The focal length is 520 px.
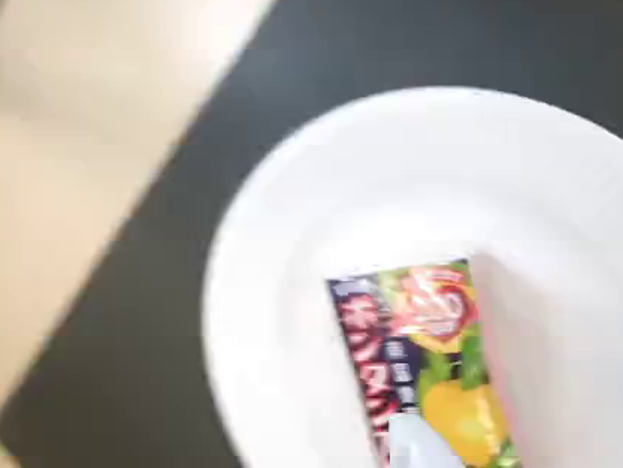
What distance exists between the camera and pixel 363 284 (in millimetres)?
209

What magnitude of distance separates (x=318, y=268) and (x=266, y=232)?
0.029 meters

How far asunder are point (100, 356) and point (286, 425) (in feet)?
0.398

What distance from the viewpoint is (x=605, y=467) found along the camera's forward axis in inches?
8.03

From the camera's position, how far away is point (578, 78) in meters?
0.196

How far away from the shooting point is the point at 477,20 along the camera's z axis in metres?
0.205

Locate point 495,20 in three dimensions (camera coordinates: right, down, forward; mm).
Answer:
(69, -81, 203)

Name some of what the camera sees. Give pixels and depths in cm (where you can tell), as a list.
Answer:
- plain round white plate (607,283)
- small flat rectangular packet (431,377): 20.2 cm

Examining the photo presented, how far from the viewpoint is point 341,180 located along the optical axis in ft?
0.716

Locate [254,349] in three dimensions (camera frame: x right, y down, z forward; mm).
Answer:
(-27, 54, 242)

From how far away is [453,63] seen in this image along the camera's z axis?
209 millimetres

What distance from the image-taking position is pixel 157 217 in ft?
0.886

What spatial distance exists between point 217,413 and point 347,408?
0.074 metres

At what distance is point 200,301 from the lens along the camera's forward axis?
0.265 metres

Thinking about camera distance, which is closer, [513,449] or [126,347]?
[513,449]

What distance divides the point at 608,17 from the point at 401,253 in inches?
4.39
